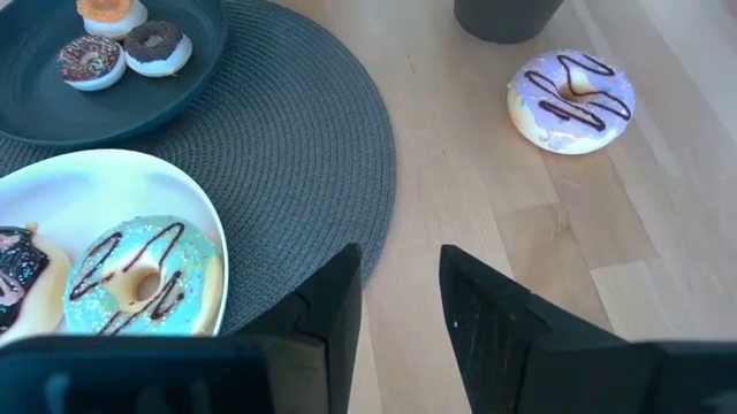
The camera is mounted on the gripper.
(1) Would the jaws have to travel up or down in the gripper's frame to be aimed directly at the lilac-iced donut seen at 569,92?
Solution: up
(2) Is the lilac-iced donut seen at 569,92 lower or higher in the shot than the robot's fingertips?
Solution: higher
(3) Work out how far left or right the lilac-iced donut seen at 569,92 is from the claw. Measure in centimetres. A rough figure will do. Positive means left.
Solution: -13
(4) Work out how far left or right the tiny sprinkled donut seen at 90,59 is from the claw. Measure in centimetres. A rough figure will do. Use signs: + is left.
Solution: 23
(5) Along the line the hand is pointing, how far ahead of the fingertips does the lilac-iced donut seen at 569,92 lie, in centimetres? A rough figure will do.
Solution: 18
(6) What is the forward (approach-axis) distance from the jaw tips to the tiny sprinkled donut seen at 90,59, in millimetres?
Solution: 216
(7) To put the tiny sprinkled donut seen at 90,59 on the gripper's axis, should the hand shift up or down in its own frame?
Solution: up
